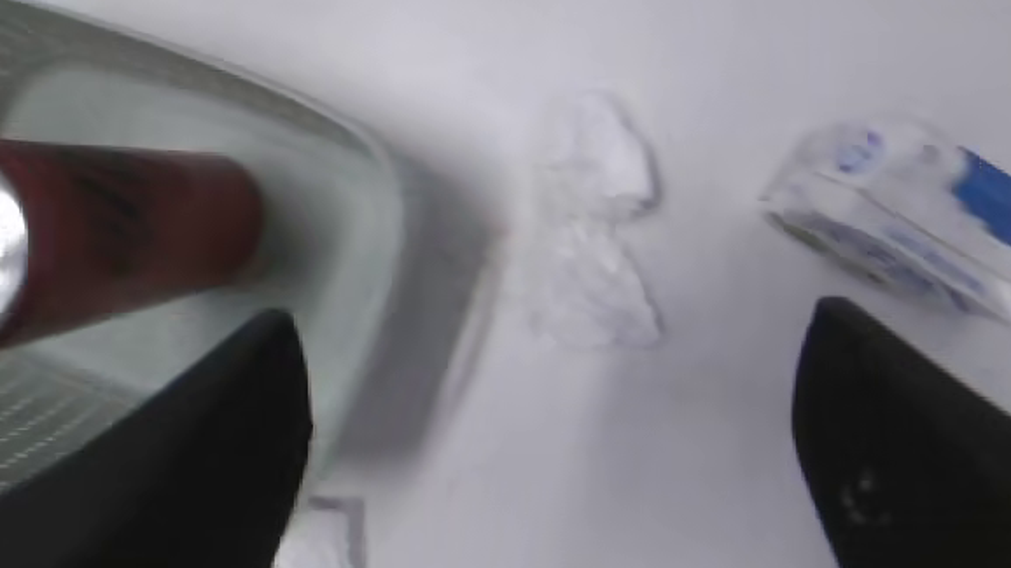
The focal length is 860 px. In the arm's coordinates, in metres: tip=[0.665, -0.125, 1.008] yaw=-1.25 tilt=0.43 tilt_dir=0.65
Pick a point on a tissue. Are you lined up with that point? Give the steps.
Tissue: at (592, 229)
Spot straight below the gripper: (625, 251)
Error right in the picture ≈ -0.013 m
Error up in the picture ≈ 0.009 m
Picture right, in the arm's axes = (cos(yaw), sin(yaw)) = (cos(-1.25), sin(-1.25)) = (0.315, -0.949)
Picture up, in the arm's axes = (-sin(yaw), cos(yaw)) = (0.949, 0.315)
Move = error right × picture right + error up × picture up = -0.013 × (0.315, -0.949) + 0.009 × (0.949, 0.315) = (0.004, 0.015) m
New position = tip + move = (0.665, -0.125) + (0.004, 0.015) = (0.669, -0.110) m
Distance to move = √(0.004² + 0.015²) = 0.016 m
Lined up (within 0.02 m)? 0.016 < 0.02, so yes
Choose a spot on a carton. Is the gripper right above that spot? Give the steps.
Carton: at (927, 221)
Spot straight below the gripper: (625, 251)
Error right in the picture ≈ 0.086 m
Error up in the picture ≈ 0.016 m
Picture right, in the arm's axes = (cos(yaw), sin(yaw)) = (cos(-1.25), sin(-1.25)) = (0.315, -0.949)
Picture up, in the arm's axes = (-sin(yaw), cos(yaw)) = (0.949, 0.315)
Move = error right × picture right + error up × picture up = 0.086 × (0.315, -0.949) + 0.016 × (0.949, 0.315) = (0.042, -0.077) m
New position = tip + move = (0.665, -0.125) + (0.042, -0.077) = (0.707, -0.202) m
Distance to move = √(0.042² + (-0.077)²) = 0.088 m
Lined up (within 0.02 m)? 0.088 ≥ 0.02, so no
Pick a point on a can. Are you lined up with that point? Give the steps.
Can: at (123, 240)
Spot straight below the gripper: (625, 251)
Error right in the picture ≈ -0.137 m
Error up in the picture ≈ 0.012 m
Picture right, in the arm's axes = (cos(yaw), sin(yaw)) = (cos(-1.25), sin(-1.25)) = (0.315, -0.949)
Picture up, in the arm's axes = (-sin(yaw), cos(yaw)) = (0.949, 0.315)
Move = error right × picture right + error up × picture up = -0.137 × (0.315, -0.949) + 0.012 × (0.949, 0.315) = (-0.032, 0.134) m
New position = tip + move = (0.665, -0.125) + (-0.032, 0.134) = (0.633, 0.009) m
Distance to move = √((-0.032)² + 0.134²) = 0.138 m
Lined up (within 0.02 m)? 0.138 ≥ 0.02, so no
